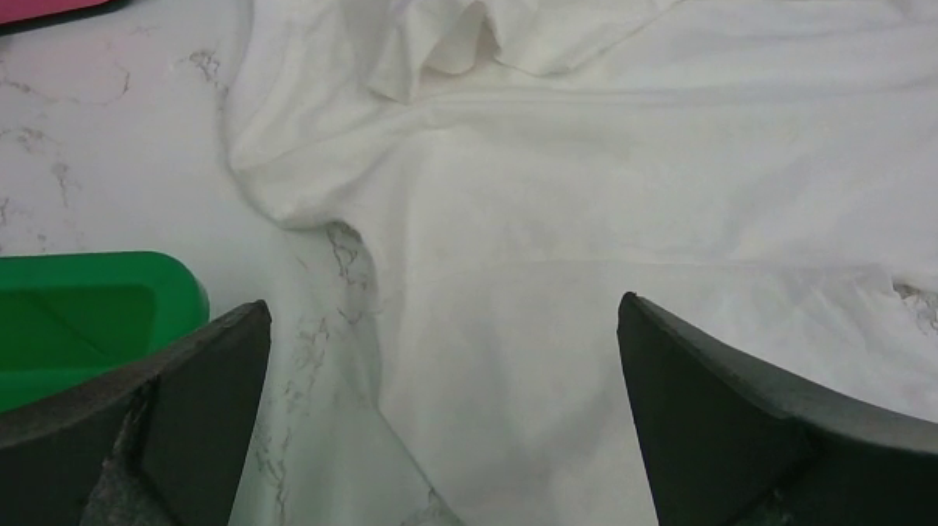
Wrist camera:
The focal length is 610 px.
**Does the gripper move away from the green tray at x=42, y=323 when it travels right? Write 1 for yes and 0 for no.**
1

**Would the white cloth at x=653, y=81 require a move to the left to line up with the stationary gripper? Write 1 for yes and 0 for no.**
1

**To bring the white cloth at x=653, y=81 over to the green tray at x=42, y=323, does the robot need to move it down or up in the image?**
down

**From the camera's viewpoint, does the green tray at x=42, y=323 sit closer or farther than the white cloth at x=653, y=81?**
closer

